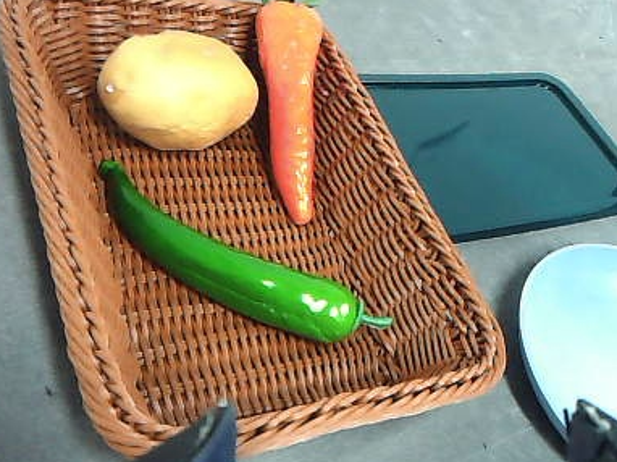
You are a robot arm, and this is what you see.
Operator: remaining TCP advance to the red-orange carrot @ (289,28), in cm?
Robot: Still 35.0 cm.
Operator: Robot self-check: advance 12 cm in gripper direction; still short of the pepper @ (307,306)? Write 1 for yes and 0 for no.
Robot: 1
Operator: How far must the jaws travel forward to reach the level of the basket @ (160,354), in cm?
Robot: Around 19.6 cm forward.
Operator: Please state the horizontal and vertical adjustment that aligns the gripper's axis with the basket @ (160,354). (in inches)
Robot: Move the gripper 4.5 in left and 3.2 in down.
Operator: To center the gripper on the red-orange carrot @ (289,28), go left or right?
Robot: The answer is left.
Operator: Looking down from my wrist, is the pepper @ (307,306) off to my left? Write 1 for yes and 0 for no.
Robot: 1
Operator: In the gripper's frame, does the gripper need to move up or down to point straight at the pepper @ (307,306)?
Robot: Move down.
